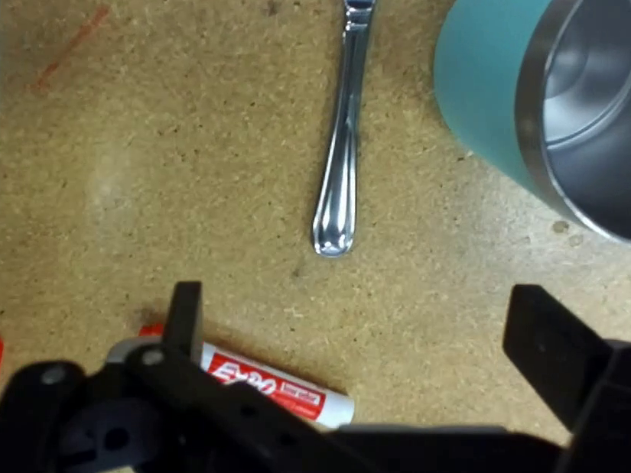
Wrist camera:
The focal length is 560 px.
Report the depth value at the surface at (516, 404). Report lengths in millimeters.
Approximately 333 millimeters.
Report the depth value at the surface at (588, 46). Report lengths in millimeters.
Approximately 242 millimeters.
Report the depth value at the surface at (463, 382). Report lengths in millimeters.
Approximately 326 millimeters.
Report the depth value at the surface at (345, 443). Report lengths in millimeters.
Approximately 89 millimeters.
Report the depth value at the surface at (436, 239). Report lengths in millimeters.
Approximately 287 millimeters.
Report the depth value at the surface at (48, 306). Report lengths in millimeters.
Approximately 298 millimeters.
